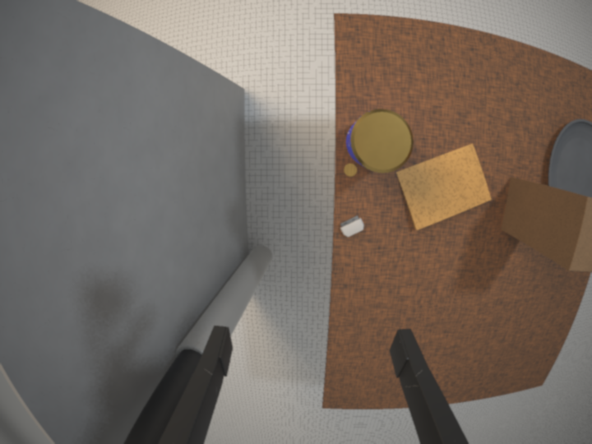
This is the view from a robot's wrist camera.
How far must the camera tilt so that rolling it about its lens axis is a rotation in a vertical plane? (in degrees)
74 deg
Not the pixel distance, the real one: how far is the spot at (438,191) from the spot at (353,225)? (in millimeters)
146 millimeters
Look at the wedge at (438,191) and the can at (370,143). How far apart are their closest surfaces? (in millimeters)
23 millimeters
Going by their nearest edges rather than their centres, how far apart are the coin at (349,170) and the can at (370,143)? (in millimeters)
6 millimeters
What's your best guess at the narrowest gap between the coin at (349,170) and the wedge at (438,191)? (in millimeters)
61 millimeters
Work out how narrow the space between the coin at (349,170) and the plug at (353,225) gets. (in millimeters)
60 millimeters
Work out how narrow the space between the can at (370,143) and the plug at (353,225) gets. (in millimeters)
76 millimeters
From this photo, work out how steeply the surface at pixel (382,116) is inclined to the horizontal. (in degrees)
2 deg
